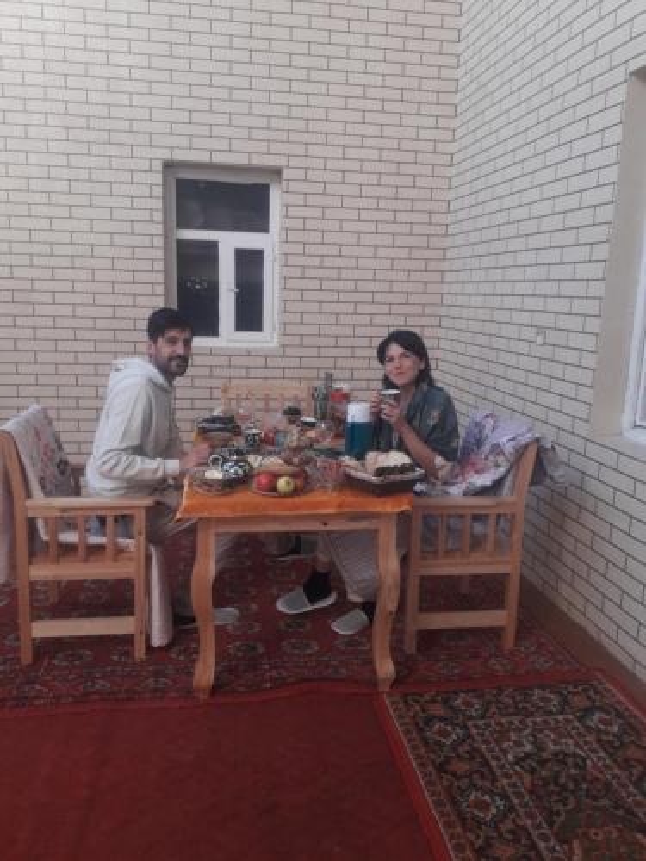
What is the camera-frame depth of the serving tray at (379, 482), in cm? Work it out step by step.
Edges: (343, 477), (423, 479)
Real size parallel to the image plane ≈ 29.4 cm
Apparent size = √((423 - 343)² + (479 - 477)²) = 80 px
Focal length ≈ 670 px
Distance from the camera = focal length × real size / apparent size = 670 × 29.4 / 80 = 246.2 cm
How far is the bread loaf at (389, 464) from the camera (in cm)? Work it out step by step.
Edges: (363, 464), (413, 462)
Real size parallel to the image plane ≈ 18.7 cm
Apparent size = √((413 - 363)² + (464 - 462)²) = 50 px
Distance from the camera = focal length × real size / apparent size = 670 × 18.7 / 50 = 250.6 cm
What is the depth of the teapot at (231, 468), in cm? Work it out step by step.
Edges: (206, 470), (251, 470)
Real size parallel to the image plane ≈ 17.1 cm
Apparent size = 251 - 206 = 45 px
Distance from the camera = focal length × real size / apparent size = 670 × 17.1 / 45 = 254.6 cm
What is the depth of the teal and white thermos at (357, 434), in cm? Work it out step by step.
Edges: (359, 401), (359, 460)
Real size parallel to the image plane ≈ 24.9 cm
Apparent size = 460 - 401 = 59 px
Distance from the camera = focal length × real size / apparent size = 670 × 24.9 / 59 = 282.8 cm
